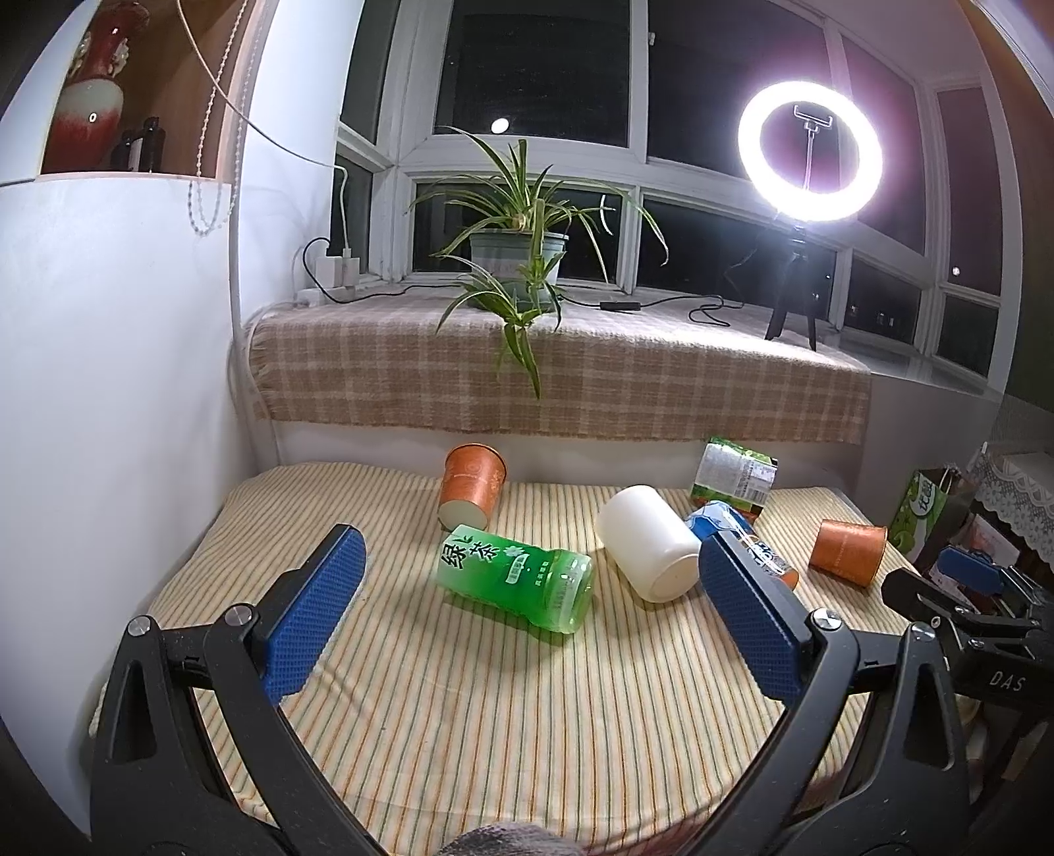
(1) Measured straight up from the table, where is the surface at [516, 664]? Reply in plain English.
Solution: Relative to the table, the height of the surface at [516, 664] is 0.0 inches.
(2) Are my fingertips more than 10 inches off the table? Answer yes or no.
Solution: no
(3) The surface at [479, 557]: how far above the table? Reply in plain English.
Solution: Measured up from the table, the surface at [479, 557] is at 2.1 inches.
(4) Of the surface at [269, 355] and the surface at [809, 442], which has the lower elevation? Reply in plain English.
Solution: Of the surface at [269, 355] and the surface at [809, 442], the surface at [809, 442] is lower.
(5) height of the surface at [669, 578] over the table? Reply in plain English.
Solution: Relative to the table, the height of the surface at [669, 578] is 1.6 inches.
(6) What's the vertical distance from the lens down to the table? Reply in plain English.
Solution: The camera is 10.8 inches above the table.
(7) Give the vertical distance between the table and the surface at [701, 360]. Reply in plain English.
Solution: Relative to the table, the height of the surface at [701, 360] is 6.8 inches.
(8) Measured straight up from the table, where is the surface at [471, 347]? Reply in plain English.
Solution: Measured up from the table, the surface at [471, 347] is at 6.5 inches.
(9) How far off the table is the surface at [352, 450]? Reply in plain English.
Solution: Relative to the table, the height of the surface at [352, 450] is 0.7 inches.
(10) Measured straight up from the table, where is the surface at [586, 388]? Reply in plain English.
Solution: The surface at [586, 388] is 4.9 inches above the table.
